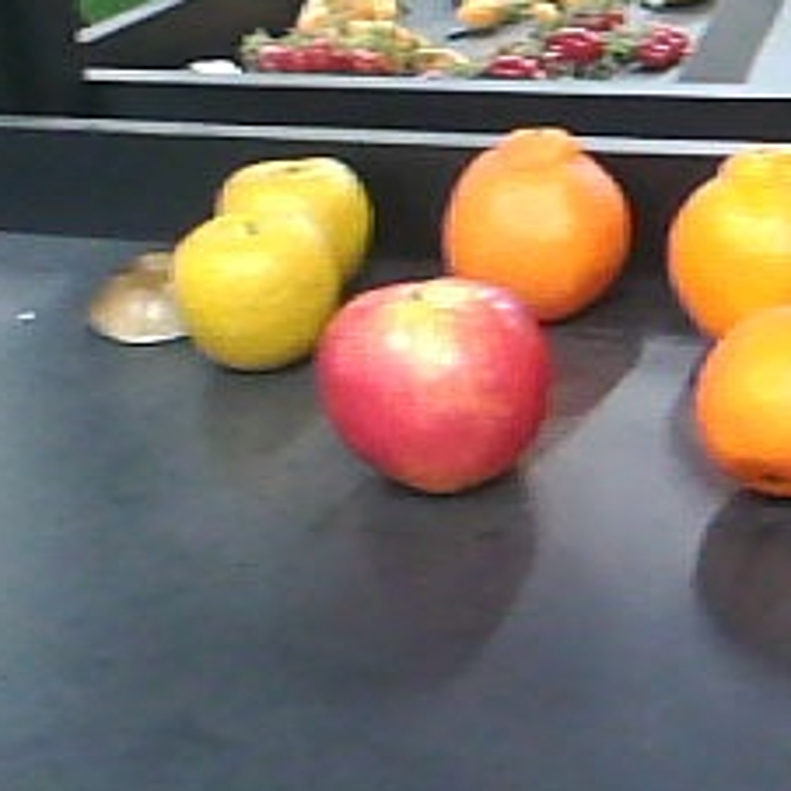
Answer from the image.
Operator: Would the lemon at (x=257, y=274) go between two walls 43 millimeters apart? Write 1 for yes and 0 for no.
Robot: 0
